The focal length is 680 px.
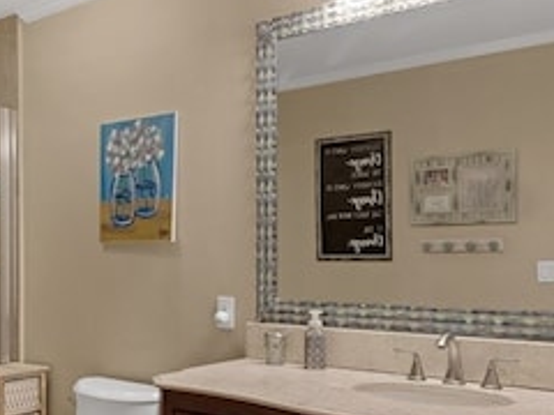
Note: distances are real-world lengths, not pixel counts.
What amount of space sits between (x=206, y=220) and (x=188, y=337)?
1.60 feet

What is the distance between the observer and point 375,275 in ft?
7.67

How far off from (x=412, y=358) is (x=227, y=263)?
790mm

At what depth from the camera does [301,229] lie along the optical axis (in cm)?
248

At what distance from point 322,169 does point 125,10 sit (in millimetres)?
1221

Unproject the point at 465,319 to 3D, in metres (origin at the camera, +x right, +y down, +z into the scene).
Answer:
(0.56, 0.35, 2.18)

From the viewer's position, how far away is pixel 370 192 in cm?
236

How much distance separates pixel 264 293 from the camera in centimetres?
253

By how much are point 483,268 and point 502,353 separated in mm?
258

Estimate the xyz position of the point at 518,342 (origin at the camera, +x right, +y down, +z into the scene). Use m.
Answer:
(0.68, 0.40, 2.10)

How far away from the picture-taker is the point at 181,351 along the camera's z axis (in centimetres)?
273

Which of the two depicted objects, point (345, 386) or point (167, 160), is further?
point (167, 160)

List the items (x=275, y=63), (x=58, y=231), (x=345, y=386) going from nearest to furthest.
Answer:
(x=345, y=386) → (x=275, y=63) → (x=58, y=231)

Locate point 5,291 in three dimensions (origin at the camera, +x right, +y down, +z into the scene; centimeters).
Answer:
(-135, 42, 318)

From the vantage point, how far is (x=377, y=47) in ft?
7.92

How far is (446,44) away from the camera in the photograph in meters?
2.31

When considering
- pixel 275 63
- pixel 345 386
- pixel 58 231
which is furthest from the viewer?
pixel 58 231

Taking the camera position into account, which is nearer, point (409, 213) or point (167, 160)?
point (409, 213)

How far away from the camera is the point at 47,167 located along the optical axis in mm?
3194

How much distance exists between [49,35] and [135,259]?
1.22m

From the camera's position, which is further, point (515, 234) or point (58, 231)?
point (58, 231)

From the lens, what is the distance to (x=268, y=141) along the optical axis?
8.39 ft

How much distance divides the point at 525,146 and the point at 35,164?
2.18m
